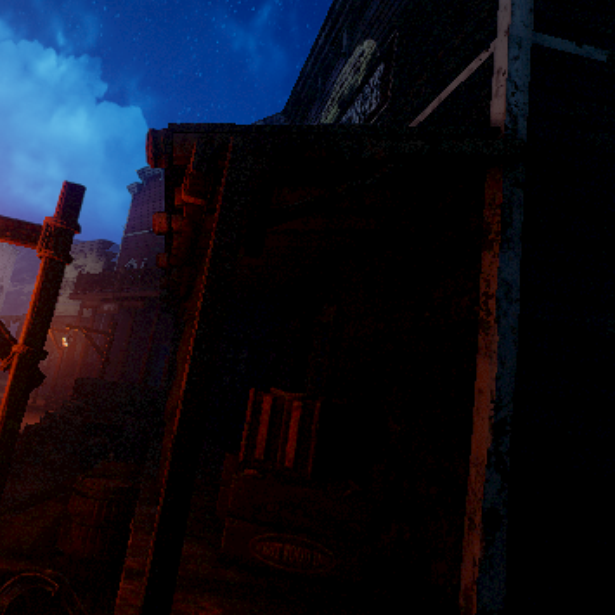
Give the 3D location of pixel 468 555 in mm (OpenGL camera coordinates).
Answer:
(914, -1408, -3574)

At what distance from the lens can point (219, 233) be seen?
10.3ft

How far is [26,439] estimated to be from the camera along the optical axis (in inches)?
389

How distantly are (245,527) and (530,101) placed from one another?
370 centimetres

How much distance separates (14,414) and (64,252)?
41.1 inches

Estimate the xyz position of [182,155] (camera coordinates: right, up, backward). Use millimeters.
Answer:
(-778, 948, -3272)

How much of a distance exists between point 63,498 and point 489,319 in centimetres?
529

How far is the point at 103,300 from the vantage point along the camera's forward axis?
24984 millimetres

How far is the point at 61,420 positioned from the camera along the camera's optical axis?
13.5 m

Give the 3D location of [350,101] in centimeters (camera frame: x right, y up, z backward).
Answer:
(66, 325, -839)

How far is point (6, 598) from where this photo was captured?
179 inches

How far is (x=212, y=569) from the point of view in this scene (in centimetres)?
407

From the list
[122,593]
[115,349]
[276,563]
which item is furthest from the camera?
[115,349]

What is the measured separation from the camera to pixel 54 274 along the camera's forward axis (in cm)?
349

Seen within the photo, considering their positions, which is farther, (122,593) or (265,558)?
(265,558)

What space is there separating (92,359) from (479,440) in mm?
31056

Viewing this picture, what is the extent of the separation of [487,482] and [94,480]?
4.40 meters

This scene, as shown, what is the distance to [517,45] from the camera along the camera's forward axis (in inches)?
155

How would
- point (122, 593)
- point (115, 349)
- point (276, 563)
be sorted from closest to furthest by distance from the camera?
point (122, 593), point (276, 563), point (115, 349)

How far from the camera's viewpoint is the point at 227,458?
5391 mm

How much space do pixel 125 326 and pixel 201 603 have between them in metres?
26.2

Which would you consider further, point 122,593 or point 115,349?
point 115,349
